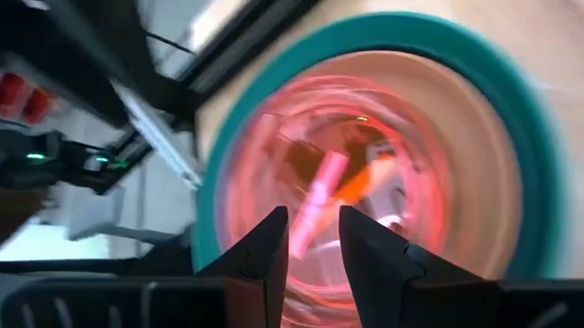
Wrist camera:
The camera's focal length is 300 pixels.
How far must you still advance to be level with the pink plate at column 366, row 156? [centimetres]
7.5
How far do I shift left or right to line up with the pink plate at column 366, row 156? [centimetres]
3.6 right
